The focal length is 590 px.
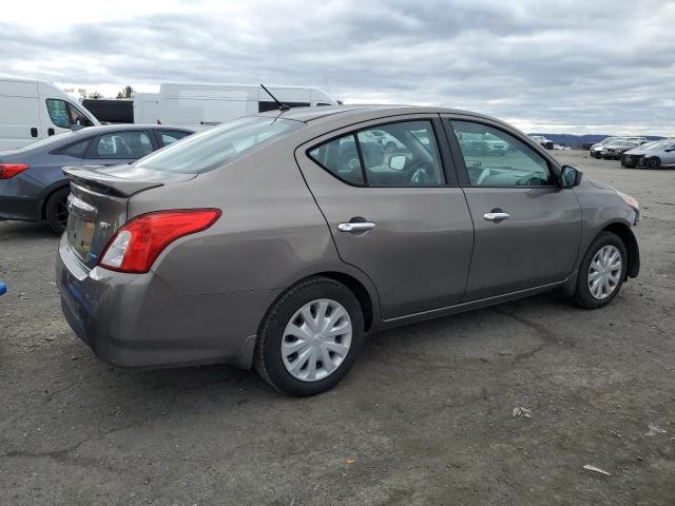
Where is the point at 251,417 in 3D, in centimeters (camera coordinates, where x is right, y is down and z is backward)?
(-45, 87, -310)

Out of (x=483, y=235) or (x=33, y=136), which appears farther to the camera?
(x=33, y=136)

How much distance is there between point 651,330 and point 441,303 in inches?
74.2

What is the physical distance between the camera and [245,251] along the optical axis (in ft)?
9.53

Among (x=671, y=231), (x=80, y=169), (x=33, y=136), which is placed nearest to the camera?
(x=80, y=169)

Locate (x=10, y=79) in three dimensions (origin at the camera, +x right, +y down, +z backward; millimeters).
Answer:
(-7266, -3850, -13102)

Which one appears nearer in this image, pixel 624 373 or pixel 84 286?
pixel 84 286

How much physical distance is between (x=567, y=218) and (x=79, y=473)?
11.9 feet

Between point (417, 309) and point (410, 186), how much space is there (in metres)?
0.77

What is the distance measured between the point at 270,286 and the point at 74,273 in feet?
3.44

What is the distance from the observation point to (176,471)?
2.62m

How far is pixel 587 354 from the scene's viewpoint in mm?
4027

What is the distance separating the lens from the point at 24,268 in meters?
5.97

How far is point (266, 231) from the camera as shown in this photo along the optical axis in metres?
2.97

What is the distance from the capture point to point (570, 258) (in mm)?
4578

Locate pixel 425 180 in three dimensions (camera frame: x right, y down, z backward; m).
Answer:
(0.56, -0.46, -3.73)

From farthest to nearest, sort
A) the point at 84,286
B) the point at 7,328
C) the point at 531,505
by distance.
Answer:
the point at 7,328 > the point at 84,286 > the point at 531,505

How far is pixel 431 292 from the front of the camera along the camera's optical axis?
3723 mm

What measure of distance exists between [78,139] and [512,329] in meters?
5.90

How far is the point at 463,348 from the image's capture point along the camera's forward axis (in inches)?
161

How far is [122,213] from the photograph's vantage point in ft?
9.15

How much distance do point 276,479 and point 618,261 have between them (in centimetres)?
370

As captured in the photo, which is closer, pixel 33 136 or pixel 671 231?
pixel 671 231
